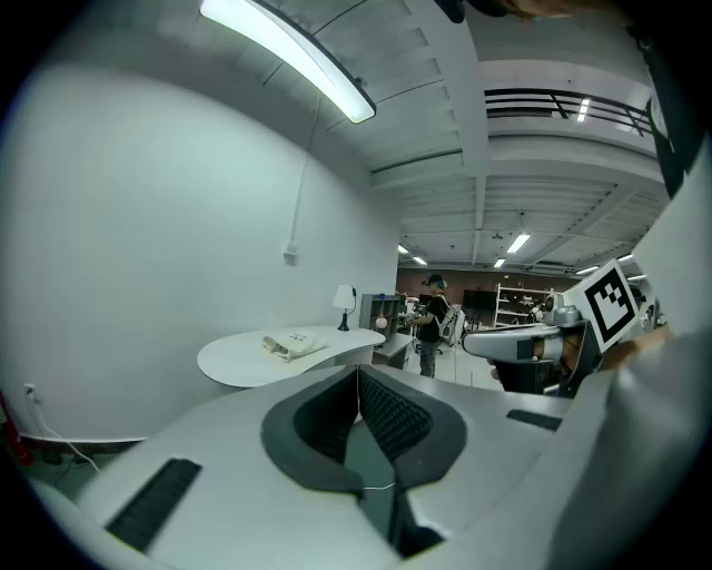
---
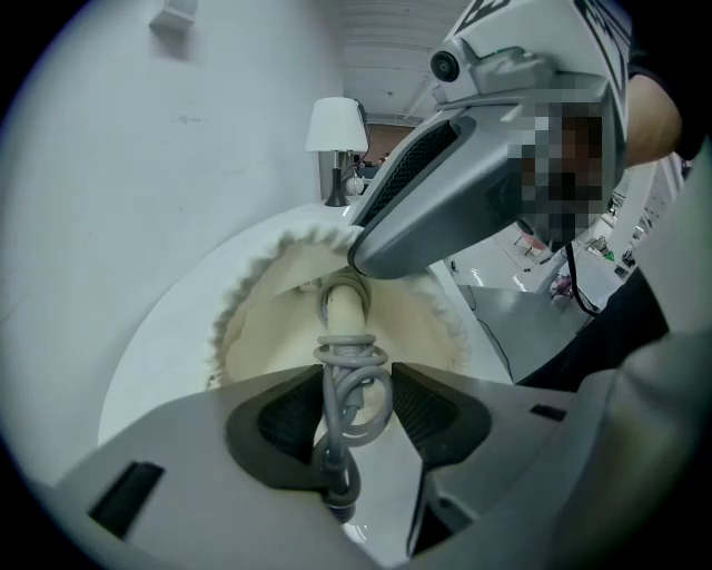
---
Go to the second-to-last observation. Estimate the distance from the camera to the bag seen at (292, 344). 0.77 m.
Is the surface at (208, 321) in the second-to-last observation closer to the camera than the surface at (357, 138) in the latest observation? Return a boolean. False
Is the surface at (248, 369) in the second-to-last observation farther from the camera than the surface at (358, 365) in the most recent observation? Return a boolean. True
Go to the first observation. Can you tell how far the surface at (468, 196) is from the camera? 2.00 m.
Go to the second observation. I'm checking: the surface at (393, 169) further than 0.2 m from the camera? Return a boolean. False
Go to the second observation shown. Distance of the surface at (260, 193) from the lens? 0.48 m.
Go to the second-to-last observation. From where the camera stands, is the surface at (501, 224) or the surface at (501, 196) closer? The surface at (501, 196).
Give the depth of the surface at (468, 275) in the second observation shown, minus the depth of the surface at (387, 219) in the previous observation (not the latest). -0.67 m.
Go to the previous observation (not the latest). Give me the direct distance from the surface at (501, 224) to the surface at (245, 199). 3.69 m.
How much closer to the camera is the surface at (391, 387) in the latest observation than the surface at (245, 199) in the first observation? 0.76 m.
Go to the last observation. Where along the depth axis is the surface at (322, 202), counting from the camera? 0.64 m.
